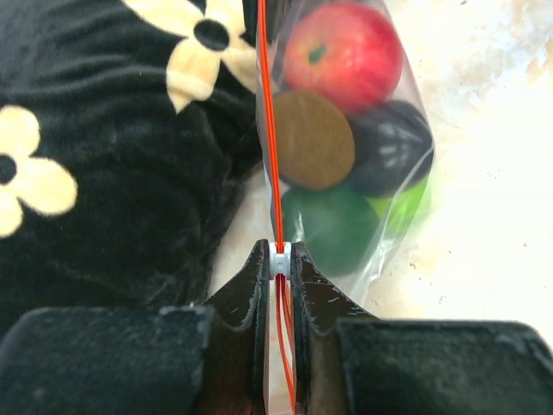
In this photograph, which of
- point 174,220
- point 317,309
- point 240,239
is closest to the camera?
point 317,309

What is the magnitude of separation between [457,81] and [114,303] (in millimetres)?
396

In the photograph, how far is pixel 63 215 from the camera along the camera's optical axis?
0.261 metres

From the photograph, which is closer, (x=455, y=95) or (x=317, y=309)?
(x=317, y=309)

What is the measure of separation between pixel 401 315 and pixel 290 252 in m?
0.253

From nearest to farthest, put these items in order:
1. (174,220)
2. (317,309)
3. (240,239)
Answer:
1. (317,309)
2. (174,220)
3. (240,239)

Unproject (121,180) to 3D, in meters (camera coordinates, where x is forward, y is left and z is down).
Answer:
(0.275, 0.131, -0.023)

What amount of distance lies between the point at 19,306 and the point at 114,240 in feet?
0.277

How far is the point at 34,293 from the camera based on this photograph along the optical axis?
261mm

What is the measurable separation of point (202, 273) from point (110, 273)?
0.345 ft

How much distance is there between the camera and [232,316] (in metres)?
0.072

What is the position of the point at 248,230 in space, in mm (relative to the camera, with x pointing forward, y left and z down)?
(406, 39, 27)

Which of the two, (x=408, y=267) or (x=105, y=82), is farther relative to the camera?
(x=408, y=267)

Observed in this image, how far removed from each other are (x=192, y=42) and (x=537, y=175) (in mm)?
337

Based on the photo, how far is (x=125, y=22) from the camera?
276 mm

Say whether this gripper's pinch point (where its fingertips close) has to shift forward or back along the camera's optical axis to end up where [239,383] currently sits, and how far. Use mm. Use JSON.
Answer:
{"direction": "back", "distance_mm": 101}

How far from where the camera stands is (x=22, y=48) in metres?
0.272

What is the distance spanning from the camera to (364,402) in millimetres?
29

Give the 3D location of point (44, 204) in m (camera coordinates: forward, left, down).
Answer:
(0.258, 0.183, -0.003)

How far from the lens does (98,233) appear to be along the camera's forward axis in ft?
0.886

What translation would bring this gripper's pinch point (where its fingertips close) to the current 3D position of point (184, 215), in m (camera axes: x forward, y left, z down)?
(0.168, 0.091, -0.012)

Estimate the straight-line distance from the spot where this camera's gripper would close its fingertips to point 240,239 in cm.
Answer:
26.4

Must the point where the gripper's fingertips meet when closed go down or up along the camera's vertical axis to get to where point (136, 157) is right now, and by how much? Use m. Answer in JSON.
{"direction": "up", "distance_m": 0.061}

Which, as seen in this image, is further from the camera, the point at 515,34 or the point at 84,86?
the point at 515,34

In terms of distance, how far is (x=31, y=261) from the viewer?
0.849 ft

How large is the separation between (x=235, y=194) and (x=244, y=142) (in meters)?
0.058

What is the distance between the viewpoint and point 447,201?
33.7 cm
